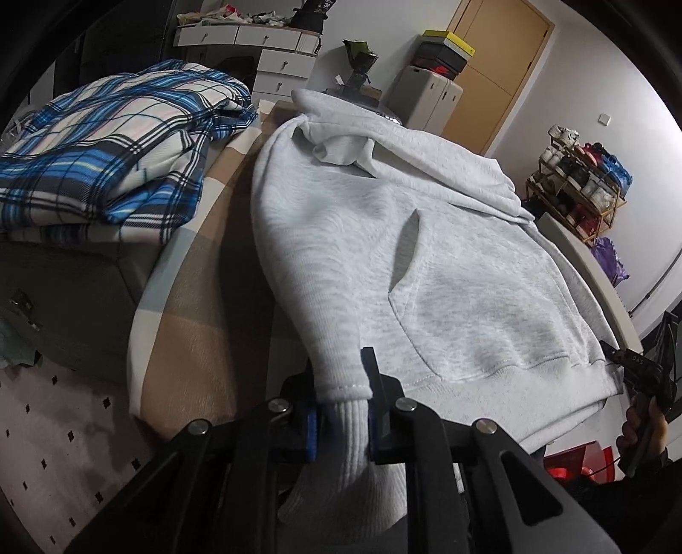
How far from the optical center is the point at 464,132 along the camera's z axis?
1863 mm

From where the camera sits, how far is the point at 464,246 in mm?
248

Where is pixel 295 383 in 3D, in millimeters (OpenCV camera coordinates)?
(-17, 34, 91)

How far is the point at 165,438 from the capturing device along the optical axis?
0.277 ft

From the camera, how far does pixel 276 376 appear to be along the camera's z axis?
0.389 ft

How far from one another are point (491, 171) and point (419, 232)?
0.34 m

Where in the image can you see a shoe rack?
[580, 179]

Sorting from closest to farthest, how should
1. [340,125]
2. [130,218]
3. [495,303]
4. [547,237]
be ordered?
[130,218] < [495,303] < [340,125] < [547,237]

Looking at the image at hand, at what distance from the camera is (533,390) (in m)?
0.15

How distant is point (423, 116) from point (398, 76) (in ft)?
1.77

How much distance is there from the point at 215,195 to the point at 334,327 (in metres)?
0.15

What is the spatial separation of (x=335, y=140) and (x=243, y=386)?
11.24 inches

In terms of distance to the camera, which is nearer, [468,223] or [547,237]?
[468,223]

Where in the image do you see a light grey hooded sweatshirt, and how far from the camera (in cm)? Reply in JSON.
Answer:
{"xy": [426, 256], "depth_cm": 20.4}

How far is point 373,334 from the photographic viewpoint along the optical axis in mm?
146

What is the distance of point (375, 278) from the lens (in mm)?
176

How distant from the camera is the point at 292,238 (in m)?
0.13

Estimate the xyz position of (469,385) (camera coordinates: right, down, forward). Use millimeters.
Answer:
(78, 57, 139)

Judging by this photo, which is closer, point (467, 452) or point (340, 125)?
point (467, 452)

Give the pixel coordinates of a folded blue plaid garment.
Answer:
(115, 149)
